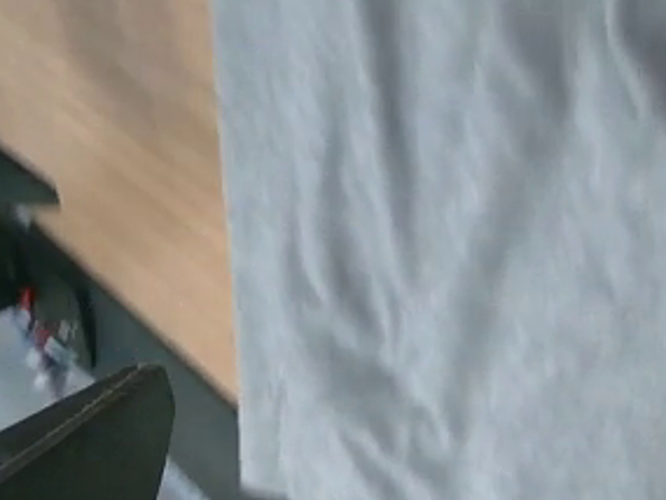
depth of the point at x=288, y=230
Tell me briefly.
Roughly 0.363 metres from the viewpoint.
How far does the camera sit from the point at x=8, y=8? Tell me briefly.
About 0.491 metres.
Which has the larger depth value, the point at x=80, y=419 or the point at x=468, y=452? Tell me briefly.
The point at x=468, y=452, I'd say.
